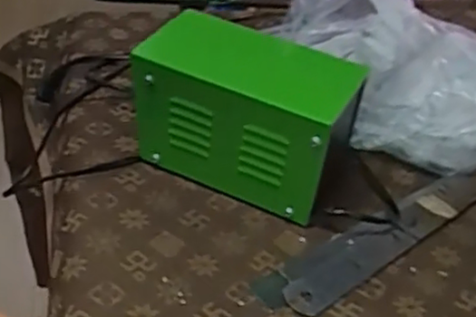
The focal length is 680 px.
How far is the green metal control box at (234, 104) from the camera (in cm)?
55.1
